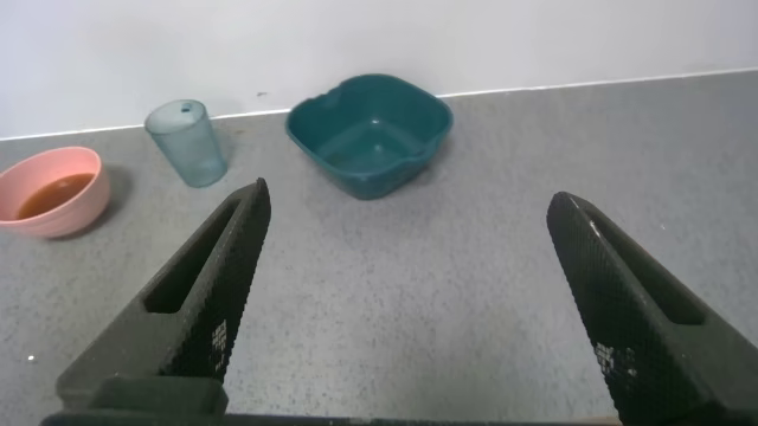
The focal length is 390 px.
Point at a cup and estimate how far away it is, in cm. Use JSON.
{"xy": [178, 114], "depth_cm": 57.4}
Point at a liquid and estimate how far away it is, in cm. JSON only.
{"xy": [66, 187], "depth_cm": 57.3}
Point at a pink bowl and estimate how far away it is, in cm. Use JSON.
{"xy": [59, 163], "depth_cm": 56.8}
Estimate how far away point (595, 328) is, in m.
0.097
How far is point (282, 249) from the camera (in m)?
0.510
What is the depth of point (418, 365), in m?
0.400
